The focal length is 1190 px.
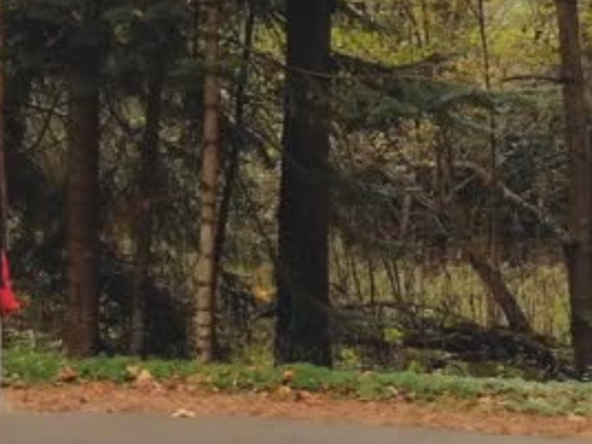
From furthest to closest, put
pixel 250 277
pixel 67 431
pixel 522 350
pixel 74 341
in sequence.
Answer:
pixel 522 350 → pixel 250 277 → pixel 74 341 → pixel 67 431

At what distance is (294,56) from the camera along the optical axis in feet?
36.2

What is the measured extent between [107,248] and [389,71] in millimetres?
3388

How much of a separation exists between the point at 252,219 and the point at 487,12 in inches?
271

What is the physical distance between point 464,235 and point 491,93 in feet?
19.8

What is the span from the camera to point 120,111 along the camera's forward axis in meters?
11.2

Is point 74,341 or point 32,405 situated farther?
point 74,341

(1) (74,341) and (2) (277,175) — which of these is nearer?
(1) (74,341)

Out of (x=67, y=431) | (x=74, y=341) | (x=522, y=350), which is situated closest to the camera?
(x=67, y=431)

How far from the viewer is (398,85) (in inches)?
399

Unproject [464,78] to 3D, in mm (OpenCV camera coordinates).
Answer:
(2174, -1853, 15776)

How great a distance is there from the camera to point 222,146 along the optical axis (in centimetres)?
1117

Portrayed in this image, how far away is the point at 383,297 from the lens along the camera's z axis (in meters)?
15.4

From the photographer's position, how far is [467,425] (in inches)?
259

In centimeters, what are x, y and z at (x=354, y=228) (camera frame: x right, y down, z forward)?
(63, 8, 1310)

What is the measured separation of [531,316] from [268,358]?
6.32 metres

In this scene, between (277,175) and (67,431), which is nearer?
(67,431)

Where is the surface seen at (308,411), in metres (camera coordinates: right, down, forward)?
(0.07, 1.08, 6.74)

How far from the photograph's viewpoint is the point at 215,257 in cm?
1033

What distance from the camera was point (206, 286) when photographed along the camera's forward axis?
9.82 m

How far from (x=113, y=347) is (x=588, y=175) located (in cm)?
574

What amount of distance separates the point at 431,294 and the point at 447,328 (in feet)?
3.43

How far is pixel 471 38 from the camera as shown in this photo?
16.6 m
